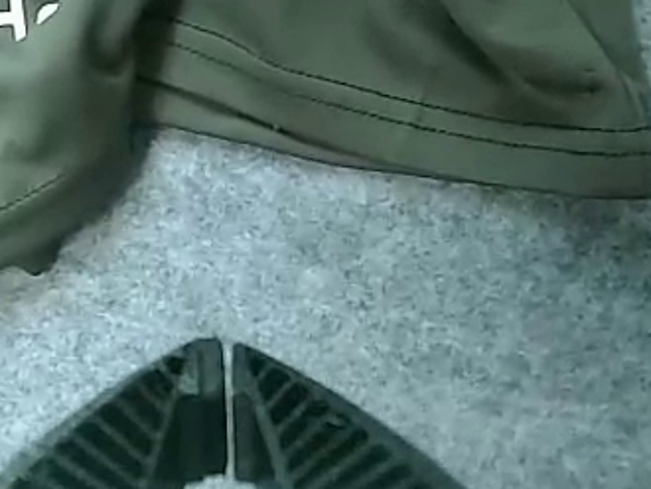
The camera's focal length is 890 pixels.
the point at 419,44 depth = 0.23 meters
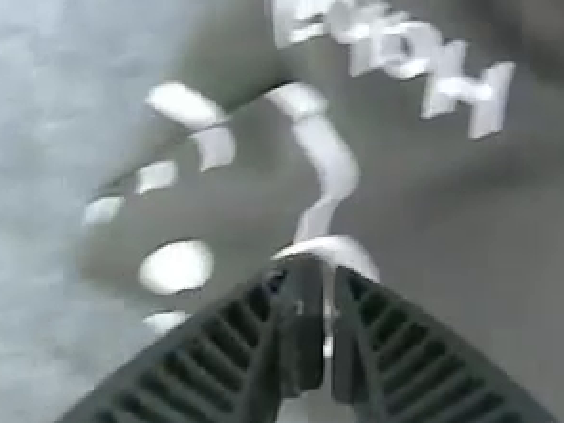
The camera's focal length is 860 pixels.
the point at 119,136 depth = 0.27 meters
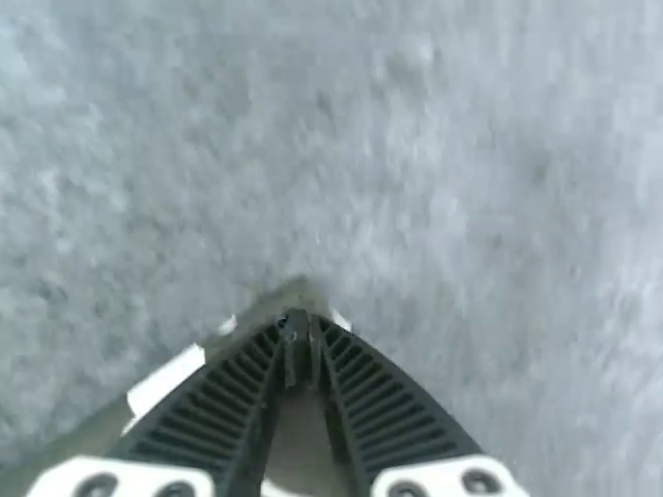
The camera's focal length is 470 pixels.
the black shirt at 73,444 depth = 0.13 meters
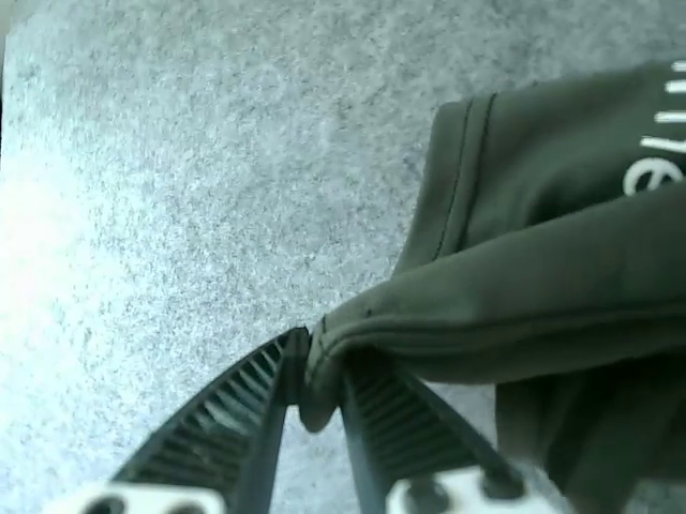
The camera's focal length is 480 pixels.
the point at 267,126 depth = 0.23 meters
